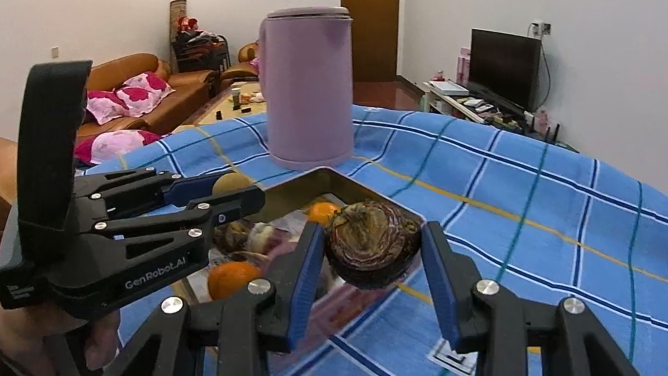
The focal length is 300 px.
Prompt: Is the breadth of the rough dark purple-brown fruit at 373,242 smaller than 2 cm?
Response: Nope.

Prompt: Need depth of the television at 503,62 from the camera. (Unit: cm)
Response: Maybe 178.4 cm.

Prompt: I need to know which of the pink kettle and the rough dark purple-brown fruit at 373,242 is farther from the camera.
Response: The farther one is the pink kettle.

